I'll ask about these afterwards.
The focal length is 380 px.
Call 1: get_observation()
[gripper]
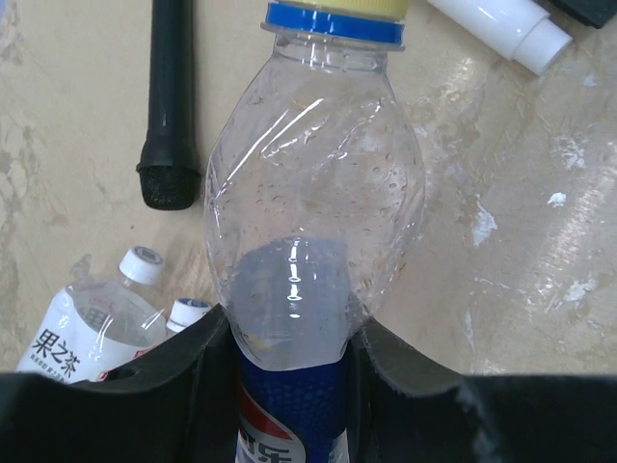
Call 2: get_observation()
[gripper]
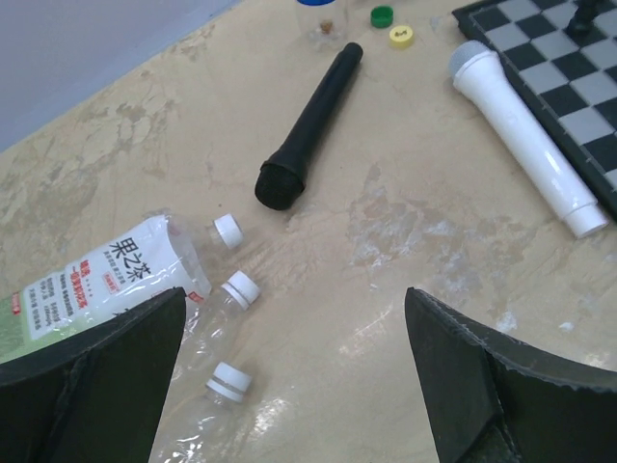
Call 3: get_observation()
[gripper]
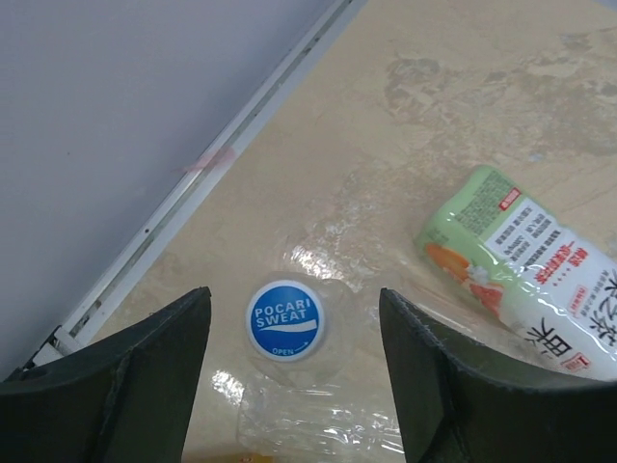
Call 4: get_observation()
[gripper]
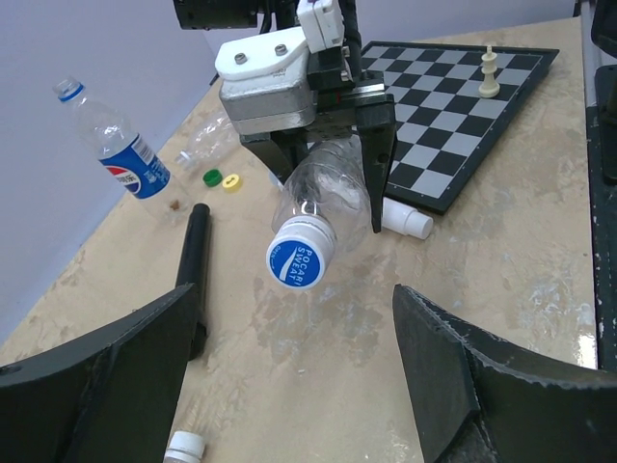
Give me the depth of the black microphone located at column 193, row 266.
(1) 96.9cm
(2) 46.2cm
(2) 46.2cm

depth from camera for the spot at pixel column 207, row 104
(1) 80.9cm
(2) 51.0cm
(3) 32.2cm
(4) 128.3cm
(1) 80.9cm

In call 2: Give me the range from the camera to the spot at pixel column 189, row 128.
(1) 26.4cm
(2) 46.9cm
(2) 46.9cm

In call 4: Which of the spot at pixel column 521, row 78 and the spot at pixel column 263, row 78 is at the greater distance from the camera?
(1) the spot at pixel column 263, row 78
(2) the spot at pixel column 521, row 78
(2) the spot at pixel column 521, row 78

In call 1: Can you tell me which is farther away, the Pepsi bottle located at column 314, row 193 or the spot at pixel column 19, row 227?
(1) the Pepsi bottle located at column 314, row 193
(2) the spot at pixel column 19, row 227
(2) the spot at pixel column 19, row 227

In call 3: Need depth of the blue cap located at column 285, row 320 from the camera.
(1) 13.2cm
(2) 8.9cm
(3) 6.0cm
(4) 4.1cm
(1) 13.2cm

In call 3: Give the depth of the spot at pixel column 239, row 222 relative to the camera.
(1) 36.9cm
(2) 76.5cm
(1) 36.9cm

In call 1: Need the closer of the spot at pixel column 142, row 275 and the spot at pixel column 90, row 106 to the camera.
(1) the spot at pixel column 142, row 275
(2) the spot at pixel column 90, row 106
(1) the spot at pixel column 142, row 275

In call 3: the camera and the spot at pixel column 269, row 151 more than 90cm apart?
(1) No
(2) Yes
(1) No

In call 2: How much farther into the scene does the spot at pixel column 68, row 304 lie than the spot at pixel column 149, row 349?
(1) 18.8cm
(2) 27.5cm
(1) 18.8cm

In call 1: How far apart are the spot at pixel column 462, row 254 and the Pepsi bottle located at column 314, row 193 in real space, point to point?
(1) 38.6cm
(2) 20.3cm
(2) 20.3cm

